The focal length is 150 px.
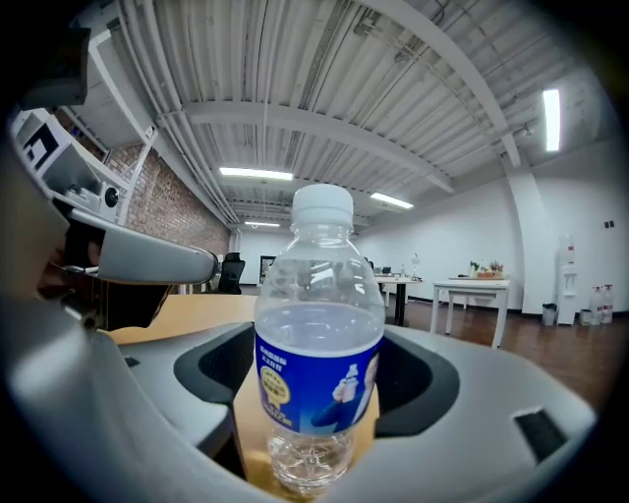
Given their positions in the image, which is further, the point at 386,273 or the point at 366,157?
the point at 386,273

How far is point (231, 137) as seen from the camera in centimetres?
173.4

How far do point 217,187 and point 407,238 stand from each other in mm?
4499

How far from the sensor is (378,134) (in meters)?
1.700

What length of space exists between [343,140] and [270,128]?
102.0 cm

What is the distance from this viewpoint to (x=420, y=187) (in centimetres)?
282.3

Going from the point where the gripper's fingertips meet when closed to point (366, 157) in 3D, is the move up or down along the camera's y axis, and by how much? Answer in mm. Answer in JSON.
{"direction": "up", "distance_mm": 1655}

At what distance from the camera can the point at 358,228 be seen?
506.3cm

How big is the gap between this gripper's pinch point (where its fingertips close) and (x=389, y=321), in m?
2.417

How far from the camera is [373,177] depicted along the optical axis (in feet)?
9.032

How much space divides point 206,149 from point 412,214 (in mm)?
4637

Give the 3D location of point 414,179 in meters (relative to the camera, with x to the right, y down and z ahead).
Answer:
(2.097, -1.524, 2.601)

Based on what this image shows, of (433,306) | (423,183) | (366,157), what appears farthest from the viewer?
(423,183)

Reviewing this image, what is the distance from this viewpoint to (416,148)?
182.7 cm

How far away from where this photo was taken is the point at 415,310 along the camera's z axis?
2.325 m

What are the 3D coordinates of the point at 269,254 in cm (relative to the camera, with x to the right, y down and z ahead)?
(-146.5, 10.7, 476.4)

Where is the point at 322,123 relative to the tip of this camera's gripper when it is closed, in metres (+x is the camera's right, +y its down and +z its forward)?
(0.109, -1.604, 1.358)

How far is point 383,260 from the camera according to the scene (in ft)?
13.625

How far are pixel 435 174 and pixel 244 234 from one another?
516.9 centimetres

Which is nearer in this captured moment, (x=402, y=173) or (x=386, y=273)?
(x=402, y=173)

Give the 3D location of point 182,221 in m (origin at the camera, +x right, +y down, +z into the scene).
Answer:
(-2.312, -0.529, 2.075)

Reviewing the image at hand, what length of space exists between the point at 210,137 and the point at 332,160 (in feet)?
6.601

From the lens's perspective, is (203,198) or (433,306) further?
(203,198)

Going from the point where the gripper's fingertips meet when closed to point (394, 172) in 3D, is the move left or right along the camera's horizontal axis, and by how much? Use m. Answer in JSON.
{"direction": "right", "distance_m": 1.574}

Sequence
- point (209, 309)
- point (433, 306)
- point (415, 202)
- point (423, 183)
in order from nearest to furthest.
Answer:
point (209, 309) → point (433, 306) → point (423, 183) → point (415, 202)

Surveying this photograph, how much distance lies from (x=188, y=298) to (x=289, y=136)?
2303mm

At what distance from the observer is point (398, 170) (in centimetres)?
241.7
